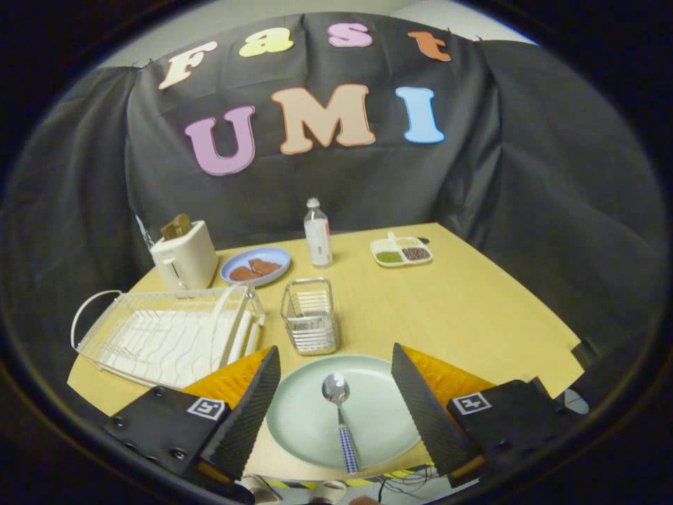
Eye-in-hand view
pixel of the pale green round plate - (350, 408)
